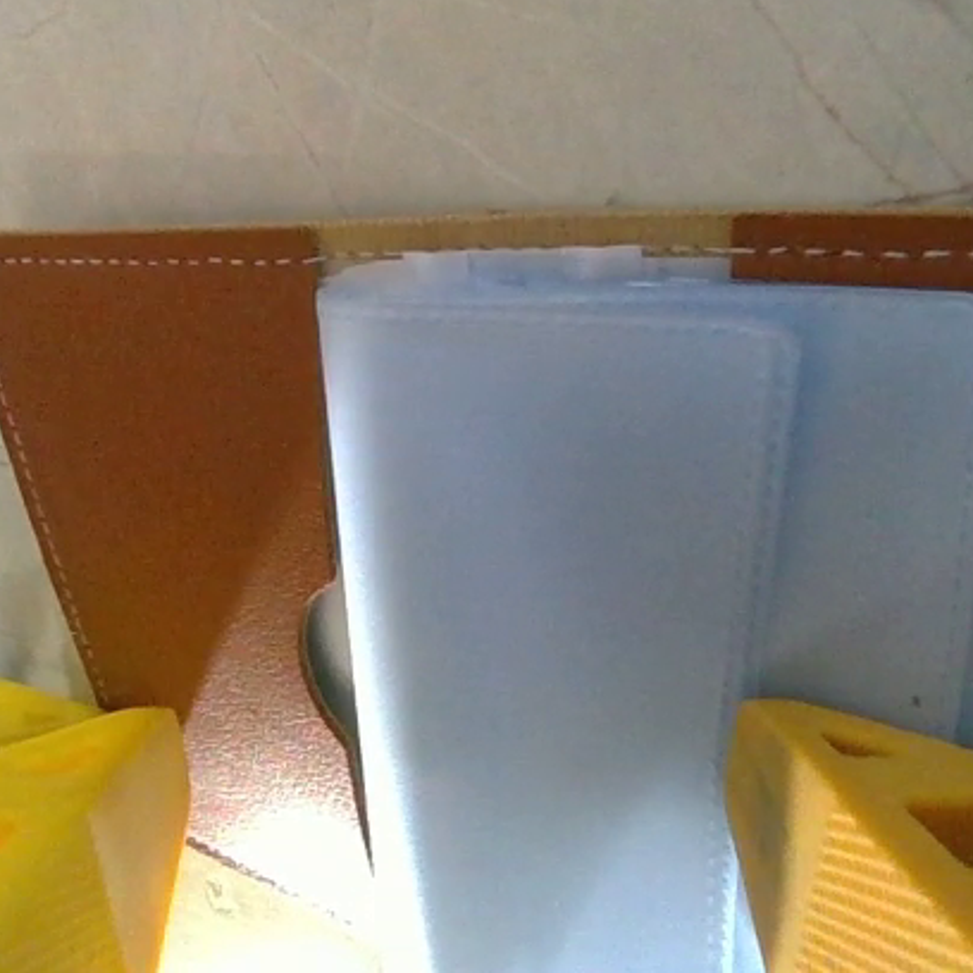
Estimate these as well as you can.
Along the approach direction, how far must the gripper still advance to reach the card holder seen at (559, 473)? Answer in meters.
0.012 meters
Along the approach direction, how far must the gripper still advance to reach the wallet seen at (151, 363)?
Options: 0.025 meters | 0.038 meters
0.038 meters
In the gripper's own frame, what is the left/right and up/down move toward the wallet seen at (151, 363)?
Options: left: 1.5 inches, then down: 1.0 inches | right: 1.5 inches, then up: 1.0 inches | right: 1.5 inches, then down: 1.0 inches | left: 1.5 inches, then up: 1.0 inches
left: 1.5 inches, then up: 1.0 inches
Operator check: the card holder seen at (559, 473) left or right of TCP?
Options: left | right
right
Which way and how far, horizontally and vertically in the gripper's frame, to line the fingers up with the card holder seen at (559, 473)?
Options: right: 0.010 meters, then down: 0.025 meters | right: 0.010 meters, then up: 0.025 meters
right: 0.010 meters, then up: 0.025 meters
